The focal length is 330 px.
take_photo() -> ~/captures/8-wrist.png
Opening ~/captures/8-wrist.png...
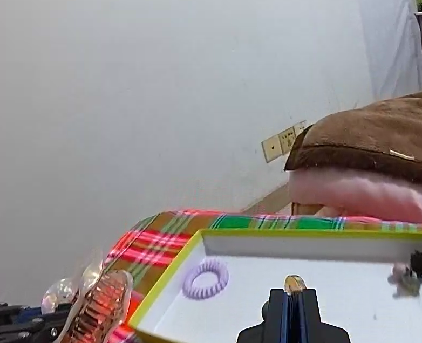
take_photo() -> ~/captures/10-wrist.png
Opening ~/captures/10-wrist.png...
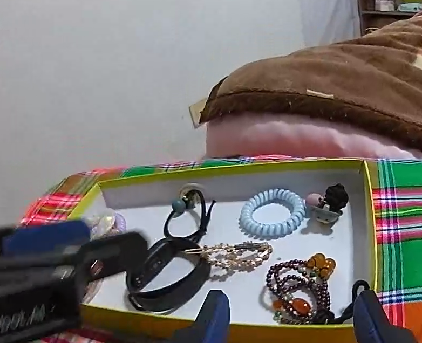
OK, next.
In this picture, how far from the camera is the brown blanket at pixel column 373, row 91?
0.43m

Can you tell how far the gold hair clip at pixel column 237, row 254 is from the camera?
0.24m

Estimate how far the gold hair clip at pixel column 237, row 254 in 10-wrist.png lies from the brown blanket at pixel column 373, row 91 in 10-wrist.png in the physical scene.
0.33m

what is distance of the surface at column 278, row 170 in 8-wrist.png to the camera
1.35m

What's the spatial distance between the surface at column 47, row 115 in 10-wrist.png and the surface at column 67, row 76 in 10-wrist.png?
0.13m

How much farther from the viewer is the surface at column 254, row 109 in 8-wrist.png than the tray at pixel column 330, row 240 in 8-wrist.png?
0.93m

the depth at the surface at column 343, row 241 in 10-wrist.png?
0.22m

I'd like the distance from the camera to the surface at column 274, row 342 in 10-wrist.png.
0.16m

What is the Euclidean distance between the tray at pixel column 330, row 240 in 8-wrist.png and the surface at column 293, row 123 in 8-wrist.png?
1.09m

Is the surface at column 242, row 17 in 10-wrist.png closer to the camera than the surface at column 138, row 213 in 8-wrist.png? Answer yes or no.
no

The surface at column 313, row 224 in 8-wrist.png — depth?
0.37m

